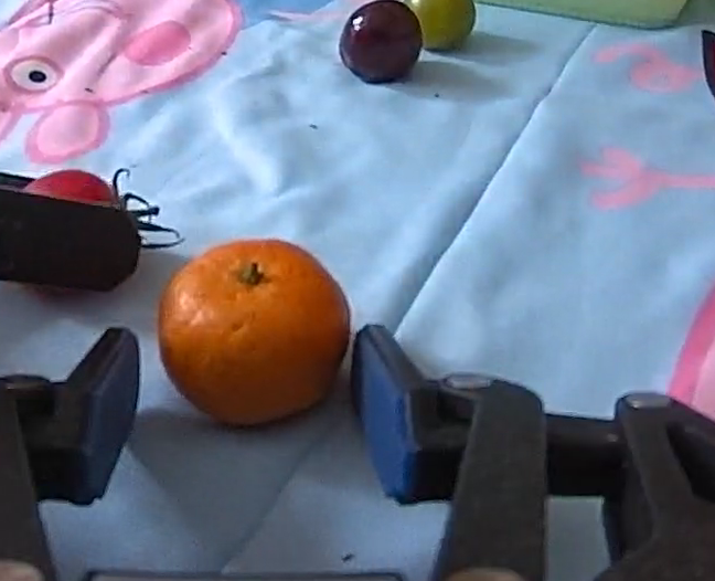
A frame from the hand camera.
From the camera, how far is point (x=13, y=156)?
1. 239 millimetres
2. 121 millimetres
1
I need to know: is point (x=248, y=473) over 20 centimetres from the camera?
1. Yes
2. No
2
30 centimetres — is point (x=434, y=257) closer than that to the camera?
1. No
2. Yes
2
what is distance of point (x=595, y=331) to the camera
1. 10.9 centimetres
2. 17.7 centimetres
2
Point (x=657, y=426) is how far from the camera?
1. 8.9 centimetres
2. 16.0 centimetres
1
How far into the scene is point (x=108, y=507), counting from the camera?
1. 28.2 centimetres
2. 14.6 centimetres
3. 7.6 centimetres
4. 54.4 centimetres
2
